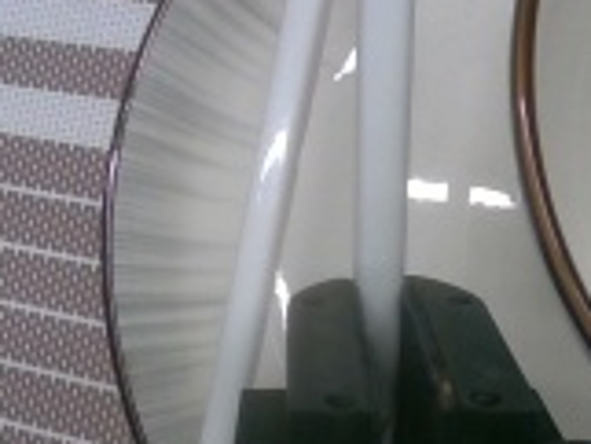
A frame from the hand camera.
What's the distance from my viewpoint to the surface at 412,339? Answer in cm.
roughly 8.8 cm
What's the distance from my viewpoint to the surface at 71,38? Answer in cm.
roughly 18.5 cm
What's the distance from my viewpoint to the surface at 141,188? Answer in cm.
roughly 14.3 cm
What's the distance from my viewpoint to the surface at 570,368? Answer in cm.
roughly 14.1 cm
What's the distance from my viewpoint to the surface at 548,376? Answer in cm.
roughly 14.2 cm
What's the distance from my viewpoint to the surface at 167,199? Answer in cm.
roughly 14.6 cm
